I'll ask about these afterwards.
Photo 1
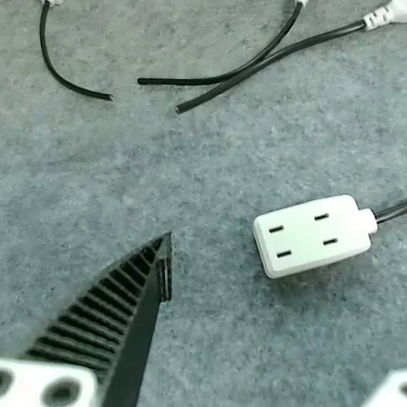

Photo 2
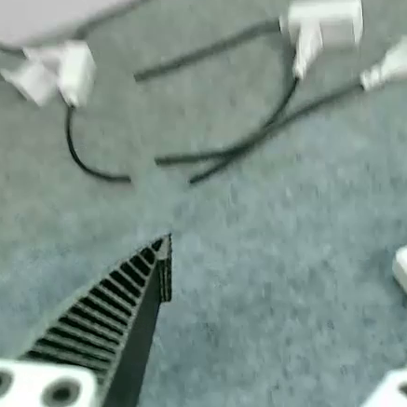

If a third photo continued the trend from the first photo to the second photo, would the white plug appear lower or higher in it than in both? higher
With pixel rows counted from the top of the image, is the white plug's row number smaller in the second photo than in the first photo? yes
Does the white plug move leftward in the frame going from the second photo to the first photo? no
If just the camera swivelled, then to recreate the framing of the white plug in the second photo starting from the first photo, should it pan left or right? right
